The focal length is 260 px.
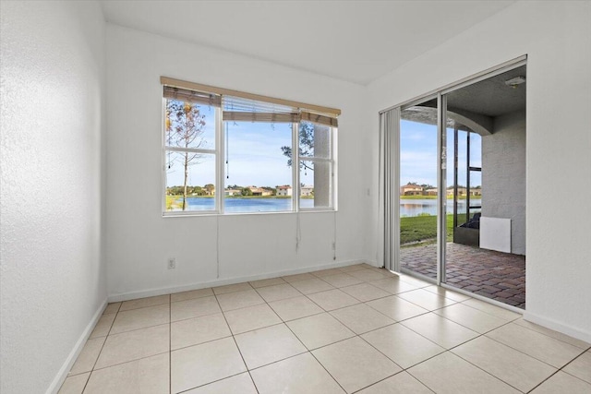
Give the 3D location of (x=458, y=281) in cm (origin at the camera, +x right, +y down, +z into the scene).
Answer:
(201, 105, 325)

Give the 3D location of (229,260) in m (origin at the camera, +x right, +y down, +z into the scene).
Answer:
(-0.85, 0.82, 3.37)

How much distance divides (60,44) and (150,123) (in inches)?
53.0

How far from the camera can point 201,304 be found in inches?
109

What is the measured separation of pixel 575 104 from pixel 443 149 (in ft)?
4.10

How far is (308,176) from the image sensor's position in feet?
13.2

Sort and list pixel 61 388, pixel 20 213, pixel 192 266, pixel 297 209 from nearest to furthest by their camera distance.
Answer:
pixel 20 213 → pixel 61 388 → pixel 192 266 → pixel 297 209

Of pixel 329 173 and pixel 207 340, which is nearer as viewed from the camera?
pixel 207 340

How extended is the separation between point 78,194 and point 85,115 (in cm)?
66

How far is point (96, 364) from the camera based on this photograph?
1777mm

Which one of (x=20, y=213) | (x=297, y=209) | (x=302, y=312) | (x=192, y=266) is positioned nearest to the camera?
(x=20, y=213)

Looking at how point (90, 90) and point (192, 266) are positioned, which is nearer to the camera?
point (90, 90)

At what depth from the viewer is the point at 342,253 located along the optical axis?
418cm

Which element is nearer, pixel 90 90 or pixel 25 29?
pixel 25 29

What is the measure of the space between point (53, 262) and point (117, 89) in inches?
81.1

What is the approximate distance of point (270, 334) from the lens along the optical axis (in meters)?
2.16

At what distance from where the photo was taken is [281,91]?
12.1 feet

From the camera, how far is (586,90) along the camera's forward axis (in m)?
2.05

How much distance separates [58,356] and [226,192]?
85.7 inches

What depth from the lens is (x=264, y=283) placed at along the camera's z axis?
3.41 meters

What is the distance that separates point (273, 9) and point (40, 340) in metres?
3.09

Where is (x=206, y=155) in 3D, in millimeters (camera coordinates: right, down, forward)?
(-1127, -526, 3330)

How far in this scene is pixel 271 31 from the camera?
2.96m
